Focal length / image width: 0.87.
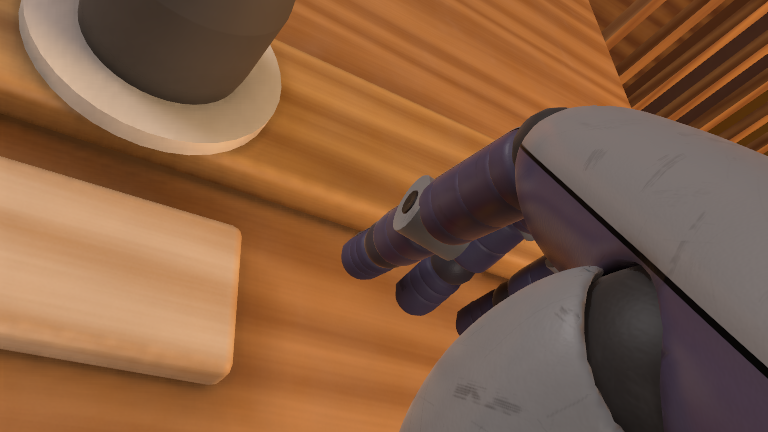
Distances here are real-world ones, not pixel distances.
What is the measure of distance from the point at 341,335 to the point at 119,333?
6.74 inches

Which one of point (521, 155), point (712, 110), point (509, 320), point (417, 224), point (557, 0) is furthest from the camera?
point (712, 110)

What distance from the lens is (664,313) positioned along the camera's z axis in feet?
0.243

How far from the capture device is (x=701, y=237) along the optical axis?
75mm

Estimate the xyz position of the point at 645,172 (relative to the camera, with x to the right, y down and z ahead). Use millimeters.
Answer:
(35, -6, 91)

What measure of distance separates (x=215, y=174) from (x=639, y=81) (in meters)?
2.336

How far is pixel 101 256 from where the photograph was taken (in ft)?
1.289

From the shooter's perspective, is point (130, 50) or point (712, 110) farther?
point (712, 110)

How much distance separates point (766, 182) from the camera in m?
0.078

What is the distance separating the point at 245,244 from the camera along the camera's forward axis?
1.617 ft

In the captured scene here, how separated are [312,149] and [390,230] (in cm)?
35.7

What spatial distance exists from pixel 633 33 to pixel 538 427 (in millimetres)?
2479

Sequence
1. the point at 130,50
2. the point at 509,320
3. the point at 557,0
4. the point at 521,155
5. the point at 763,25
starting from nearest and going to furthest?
the point at 509,320 → the point at 521,155 → the point at 130,50 → the point at 557,0 → the point at 763,25

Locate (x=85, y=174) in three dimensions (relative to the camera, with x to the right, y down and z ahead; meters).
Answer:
(-0.199, -0.028, 0.448)

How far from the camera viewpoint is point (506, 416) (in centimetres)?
8.2

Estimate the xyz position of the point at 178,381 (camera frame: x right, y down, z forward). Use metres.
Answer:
(-0.125, 0.100, 0.409)

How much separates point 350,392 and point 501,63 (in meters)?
0.560

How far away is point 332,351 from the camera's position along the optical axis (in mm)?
486

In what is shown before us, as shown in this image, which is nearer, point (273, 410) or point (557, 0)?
point (273, 410)

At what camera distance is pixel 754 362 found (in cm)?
6.1

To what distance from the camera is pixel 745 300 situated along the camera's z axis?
0.214 ft

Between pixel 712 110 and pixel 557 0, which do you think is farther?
pixel 712 110

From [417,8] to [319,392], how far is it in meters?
0.544
